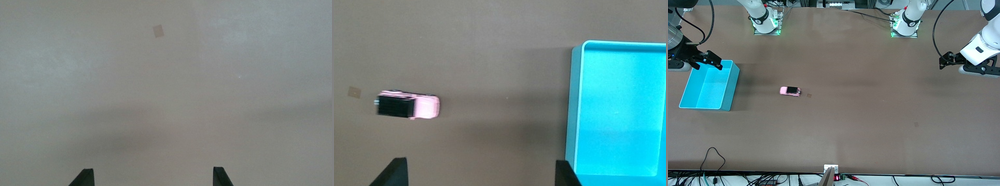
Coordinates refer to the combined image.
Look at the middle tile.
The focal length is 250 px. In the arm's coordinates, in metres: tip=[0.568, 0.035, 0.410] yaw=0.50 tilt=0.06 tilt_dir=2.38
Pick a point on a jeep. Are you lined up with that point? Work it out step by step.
Jeep: at (411, 106)
Going straight down, the gripper lands at: (497, 90)
Error right in the image ≈ -0.172 m
Error up in the image ≈ -0.023 m
Image right, in the arm's axes = (cos(yaw), sin(yaw)) = (cos(0.50), sin(0.50)) = (0.878, 0.479)
Image up, in the arm's axes = (-sin(yaw), cos(yaw)) = (-0.479, 0.878)
Move = error right * image right + error up * image up = -0.172 * (0.878, 0.479) + (-0.023) * (-0.479, 0.878) = (-0.140, -0.103) m
Goal = tip + move = (0.568, 0.035) + (-0.140, -0.103) = (0.428, -0.068) m
Distance to move = sqrt((-0.140)^2 + (-0.103)^2) = 0.174 m
Lined up (within 0.02 m)? 0.174 >= 0.02, so no
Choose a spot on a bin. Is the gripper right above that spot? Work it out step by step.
Bin: at (574, 113)
Going straight down, the gripper lands at: (497, 90)
Error right in the image ≈ 0.157 m
Error up in the image ≈ -0.040 m
Image right, in the arm's axes = (cos(yaw), sin(yaw)) = (cos(0.50), sin(0.50)) = (0.878, 0.479)
Image up, in the arm's axes = (-sin(yaw), cos(yaw)) = (-0.479, 0.878)
Move = error right * image right + error up * image up = 0.157 * (0.878, 0.479) + (-0.040) * (-0.479, 0.878) = (0.157, 0.040) m
Goal = tip + move = (0.568, 0.035) + (0.157, 0.040) = (0.725, 0.075) m
Distance to move = sqrt(0.157^2 + 0.040^2) = 0.162 m
Lined up (within 0.02 m)? 0.162 >= 0.02, so no
